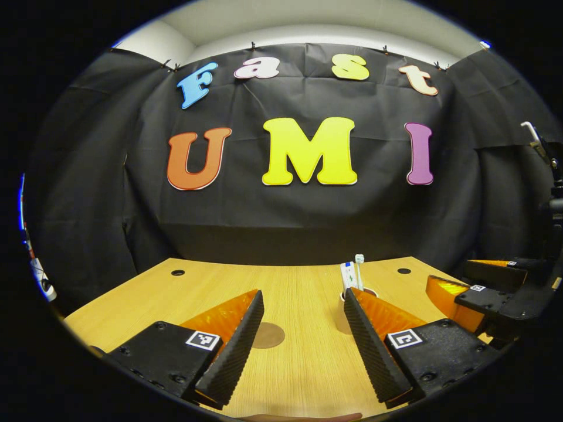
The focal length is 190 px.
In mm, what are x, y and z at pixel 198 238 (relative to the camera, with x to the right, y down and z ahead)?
(-321, 117, 665)

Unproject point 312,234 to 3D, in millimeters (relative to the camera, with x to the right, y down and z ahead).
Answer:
(107, 90, 632)

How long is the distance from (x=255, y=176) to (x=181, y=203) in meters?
0.319

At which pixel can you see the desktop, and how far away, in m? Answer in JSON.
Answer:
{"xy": [297, 281], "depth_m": 0.534}

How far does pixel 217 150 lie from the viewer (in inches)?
25.58

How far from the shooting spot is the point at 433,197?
22.22 inches

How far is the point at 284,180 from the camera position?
63.4cm

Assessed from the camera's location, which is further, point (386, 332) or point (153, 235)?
point (153, 235)

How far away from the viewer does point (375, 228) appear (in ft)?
2.010

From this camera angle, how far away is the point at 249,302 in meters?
0.124

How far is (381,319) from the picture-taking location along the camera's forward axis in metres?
0.083

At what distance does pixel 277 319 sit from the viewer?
344mm

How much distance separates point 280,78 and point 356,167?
55.7 cm

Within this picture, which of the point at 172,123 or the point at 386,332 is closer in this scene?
the point at 386,332

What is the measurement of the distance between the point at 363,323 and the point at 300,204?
1.827 feet

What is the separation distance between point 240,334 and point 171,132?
88.7 centimetres

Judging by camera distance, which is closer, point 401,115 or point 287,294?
point 287,294

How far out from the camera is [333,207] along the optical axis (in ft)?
2.034
